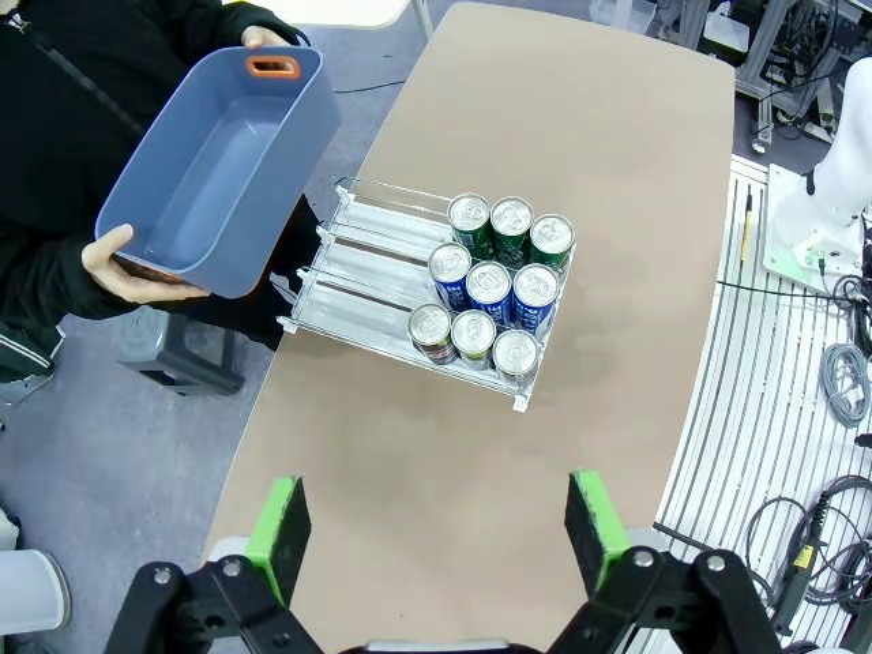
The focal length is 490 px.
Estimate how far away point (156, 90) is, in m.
0.510
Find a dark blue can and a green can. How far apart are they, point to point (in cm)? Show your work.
Dark blue can: pixel (488, 282), depth ~ 55.0 cm
Green can: pixel (468, 210), depth ~ 58.0 cm
Offset in the image plane ~ 9.3 cm
Depth offset = 58.0 - 55.0 = 3.0 cm
Straight-line distance = sqrt(offset in the image plane**2 + depth offset**2) = sqrt(9.3**2 + 3.0**2) = 9.8 cm
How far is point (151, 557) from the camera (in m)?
1.544
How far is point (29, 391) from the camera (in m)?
1.835
